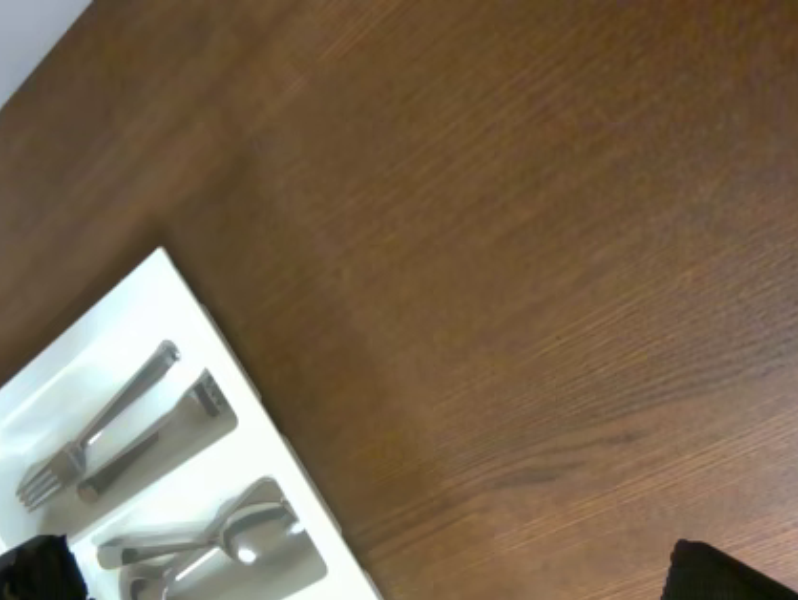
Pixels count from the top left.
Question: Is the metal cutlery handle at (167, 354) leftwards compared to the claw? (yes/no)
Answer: yes

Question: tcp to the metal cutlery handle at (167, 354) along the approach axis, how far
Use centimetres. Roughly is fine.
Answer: Something like 31 centimetres.

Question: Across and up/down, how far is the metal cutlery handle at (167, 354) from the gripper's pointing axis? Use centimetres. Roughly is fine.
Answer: Go 14 centimetres left and 11 centimetres down.

